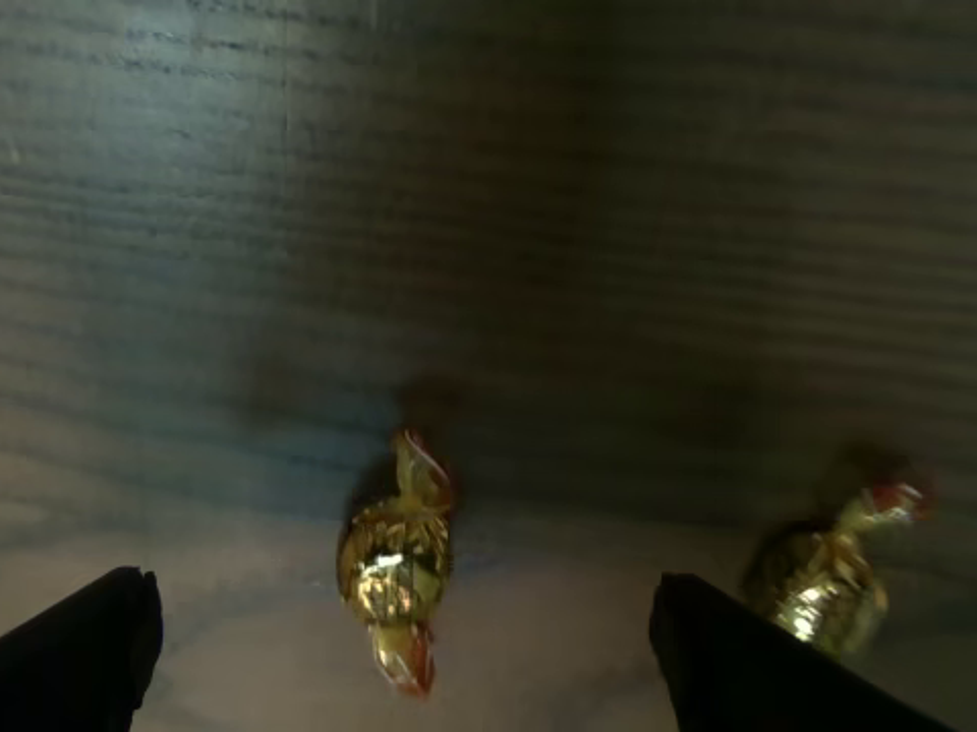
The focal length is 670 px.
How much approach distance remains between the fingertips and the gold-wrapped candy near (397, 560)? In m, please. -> 0.012 m.
